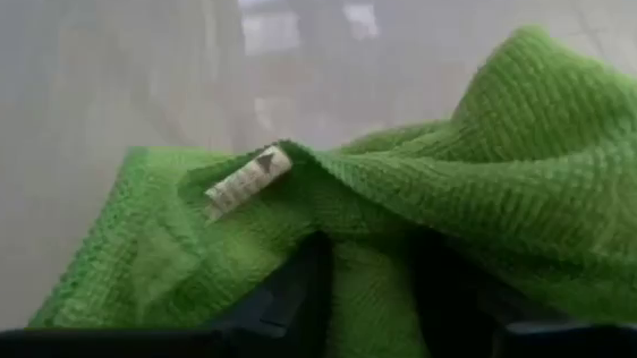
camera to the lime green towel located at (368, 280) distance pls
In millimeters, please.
92 millimeters.

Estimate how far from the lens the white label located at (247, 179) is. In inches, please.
3.8 inches.

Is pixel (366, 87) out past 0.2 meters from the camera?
No.

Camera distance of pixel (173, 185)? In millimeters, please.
107 millimeters.

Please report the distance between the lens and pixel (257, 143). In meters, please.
0.117 meters.

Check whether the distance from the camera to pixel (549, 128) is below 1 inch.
No.

